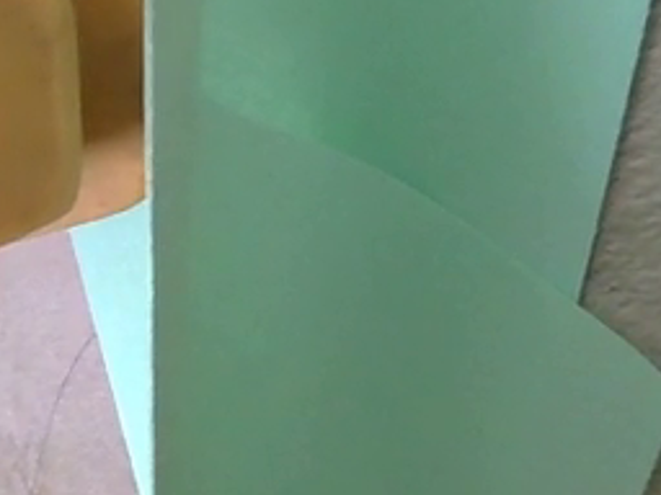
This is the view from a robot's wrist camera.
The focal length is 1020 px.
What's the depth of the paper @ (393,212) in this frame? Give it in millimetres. 78
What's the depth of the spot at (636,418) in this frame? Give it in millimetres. 70
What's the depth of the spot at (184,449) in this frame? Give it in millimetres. 76
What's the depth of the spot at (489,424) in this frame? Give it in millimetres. 77
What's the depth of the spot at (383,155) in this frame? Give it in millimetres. 79
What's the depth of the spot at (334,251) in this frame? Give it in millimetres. 78
